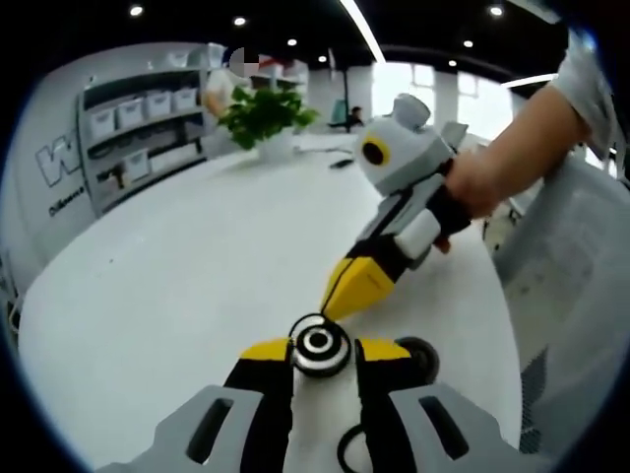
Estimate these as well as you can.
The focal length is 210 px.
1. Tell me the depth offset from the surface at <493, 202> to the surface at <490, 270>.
1.6 in behind.
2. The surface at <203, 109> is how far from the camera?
It's 65.5 in away.
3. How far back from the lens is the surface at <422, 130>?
About 5.7 in.
